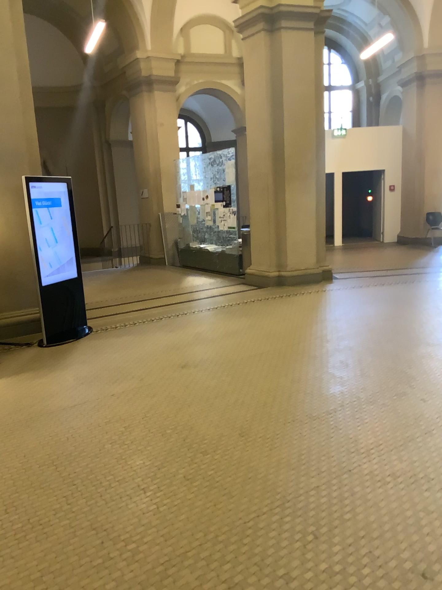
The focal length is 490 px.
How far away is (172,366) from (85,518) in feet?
6.95

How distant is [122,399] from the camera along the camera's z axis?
3770 millimetres

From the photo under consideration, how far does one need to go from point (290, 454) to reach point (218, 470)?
44cm

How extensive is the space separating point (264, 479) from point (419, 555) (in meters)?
0.83

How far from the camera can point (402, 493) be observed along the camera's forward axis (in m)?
2.43

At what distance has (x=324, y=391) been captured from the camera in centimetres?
371

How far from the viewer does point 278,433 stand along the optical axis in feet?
10.2

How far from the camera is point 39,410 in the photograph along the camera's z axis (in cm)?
364

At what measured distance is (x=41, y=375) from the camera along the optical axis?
4363 mm

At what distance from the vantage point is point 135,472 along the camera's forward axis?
2736mm

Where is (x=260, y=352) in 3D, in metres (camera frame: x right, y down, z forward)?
(0.39, 0.62, 4.70)

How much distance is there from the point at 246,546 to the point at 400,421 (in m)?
1.52

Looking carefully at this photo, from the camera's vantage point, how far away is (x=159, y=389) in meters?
3.92

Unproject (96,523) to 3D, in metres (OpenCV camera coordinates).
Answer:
(-0.59, 1.12, 2.32)

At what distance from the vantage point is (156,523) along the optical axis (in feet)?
7.54

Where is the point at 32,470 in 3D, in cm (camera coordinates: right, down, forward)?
(-109, 105, 282)
